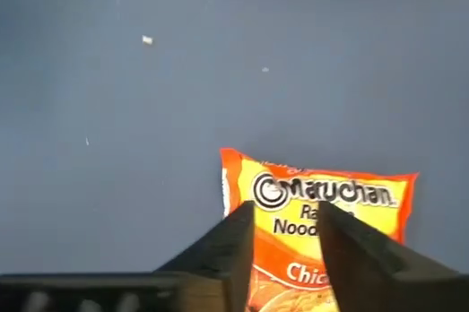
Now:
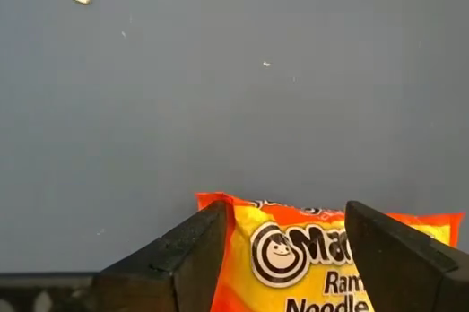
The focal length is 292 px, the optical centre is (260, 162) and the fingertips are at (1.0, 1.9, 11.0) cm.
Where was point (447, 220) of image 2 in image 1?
[405, 178]
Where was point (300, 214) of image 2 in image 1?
[288, 172]
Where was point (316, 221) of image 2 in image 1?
[298, 175]
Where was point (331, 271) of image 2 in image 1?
[305, 204]
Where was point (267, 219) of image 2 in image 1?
[265, 169]
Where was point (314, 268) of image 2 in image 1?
[293, 201]
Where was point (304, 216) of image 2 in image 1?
[290, 173]
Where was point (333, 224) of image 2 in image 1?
[310, 177]
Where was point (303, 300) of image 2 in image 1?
[285, 220]
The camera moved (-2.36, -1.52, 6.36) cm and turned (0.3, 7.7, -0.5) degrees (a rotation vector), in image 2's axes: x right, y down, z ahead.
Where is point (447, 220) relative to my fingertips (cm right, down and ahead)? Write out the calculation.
Match in image 1: (405, 178)
Lens distortion: small
With the camera's turn undone = (405, 178) rotated by (-0.3, -7.7, 0.5) degrees = (359, 180)
Shift in x = 359 − 447 = -88 px
Pixels from centre = 359 − 260 = 99 px
Depth = (focal length × move right − pixels from centre × move ahead) / shift = (292 × (-2.36) − 99 × 6.36) / (-88) = (-689.12 − 629.64) / (-88) = -1318.76 / (-88) = 15.0 cm
Right of the camera = (x − centre x) × depth / focal length = (447 − 260) × 15.0 / 292 = 9.6 cm
Down from the camera = (y − centre y) × depth / focal length = (220 − 162) × 15.0 / 292 = 3.0 cm
From the fingertips = (right, down, depth) − fingertips = (9.6, 3.0, 15.0) − (1.0, 1.9, 11.0) = (8.6, 1.1, 4.0) cm
Would the fingertips close on that exact spot? no
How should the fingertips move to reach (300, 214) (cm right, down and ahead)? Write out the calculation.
Match in image 1: (288, 172)
Lens distortion: small
With the camera's turn undone = (288, 172) rotated by (-0.3, -7.7, 0.5) degrees = (249, 174)
Shift in x = 249 − 300 = -51 px
Pixels from centre = 249 − 260 = -11 px
Depth = (focal length × move right − pixels from centre × move ahead) / shift = (292 × (-2.36) − (-11) × 6.36) / (-51) = (-689.12 − (-69.96)) / (-51) = -619.16 / (-51) = 12.1 cm
Right of the camera = (x − centre x) × depth / focal length = (300 − 260) × 12.1 / 292 = 1.7 cm
Down from the camera = (y − centre y) × depth / focal length = (214 − 162) × 12.1 / 292 = 2.2 cm
From the fingertips = (right, down, depth) − fingertips = (1.7, 2.2, 12.1) − (1.0, 1.9, 11.0) = (0.7, 0.3, 1.1) cm
Would the fingertips close on that exact spot? maybe
